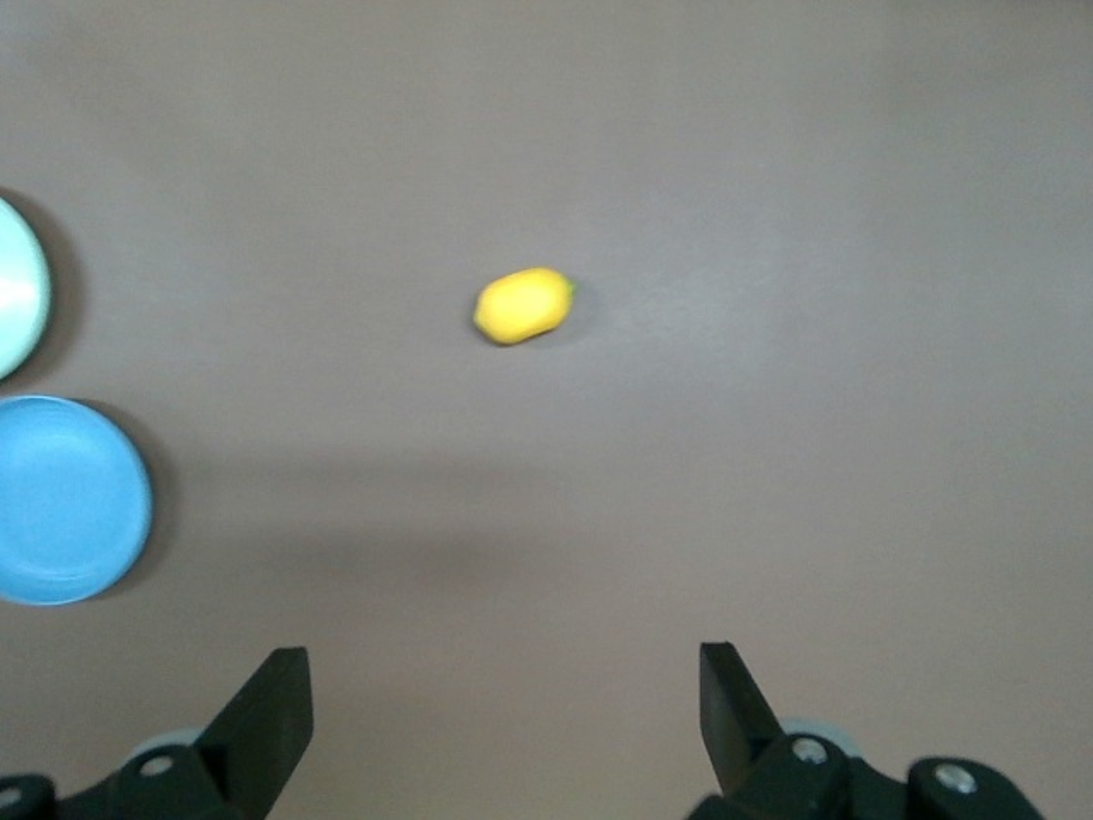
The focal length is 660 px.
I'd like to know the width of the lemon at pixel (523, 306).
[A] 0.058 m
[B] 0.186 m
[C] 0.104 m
A
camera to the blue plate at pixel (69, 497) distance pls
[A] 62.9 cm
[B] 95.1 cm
A
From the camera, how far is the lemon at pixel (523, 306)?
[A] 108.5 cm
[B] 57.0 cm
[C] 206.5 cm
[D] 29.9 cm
B
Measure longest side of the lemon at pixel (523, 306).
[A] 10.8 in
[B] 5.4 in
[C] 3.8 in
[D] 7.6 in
C
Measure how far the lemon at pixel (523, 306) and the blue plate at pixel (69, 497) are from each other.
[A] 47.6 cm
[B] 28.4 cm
A
